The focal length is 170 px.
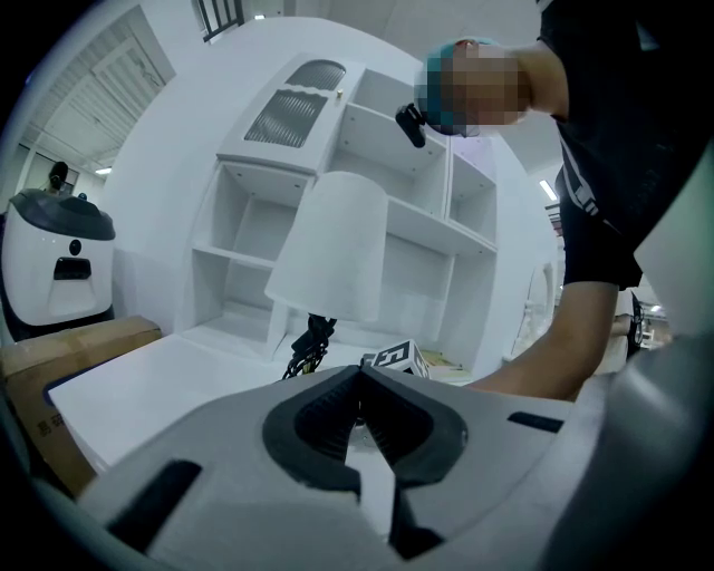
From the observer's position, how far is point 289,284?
0.550ft

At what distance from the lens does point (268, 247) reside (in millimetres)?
578

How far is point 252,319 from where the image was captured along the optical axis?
570mm

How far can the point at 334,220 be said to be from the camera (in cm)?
17.6

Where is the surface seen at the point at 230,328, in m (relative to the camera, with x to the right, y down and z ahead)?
(-0.416, 0.145, 0.467)

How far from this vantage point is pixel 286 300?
0.17 metres

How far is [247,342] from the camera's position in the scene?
0.43 meters

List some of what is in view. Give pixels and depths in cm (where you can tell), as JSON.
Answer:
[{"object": "shade", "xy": [329, 252], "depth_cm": 17.2}, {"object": "white shelving", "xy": [391, 212]}]

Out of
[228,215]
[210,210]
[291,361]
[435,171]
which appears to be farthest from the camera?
[435,171]

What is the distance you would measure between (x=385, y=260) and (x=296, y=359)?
564 mm

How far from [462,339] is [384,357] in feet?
1.94

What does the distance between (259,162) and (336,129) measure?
10.29 inches

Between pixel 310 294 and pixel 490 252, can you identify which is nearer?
pixel 310 294

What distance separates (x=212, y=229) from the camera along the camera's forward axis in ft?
1.26

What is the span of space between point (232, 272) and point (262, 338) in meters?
0.28

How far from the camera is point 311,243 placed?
0.17 m

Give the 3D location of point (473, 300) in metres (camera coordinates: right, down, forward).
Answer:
(0.475, 0.067, 0.611)

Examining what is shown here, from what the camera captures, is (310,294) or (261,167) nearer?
(310,294)
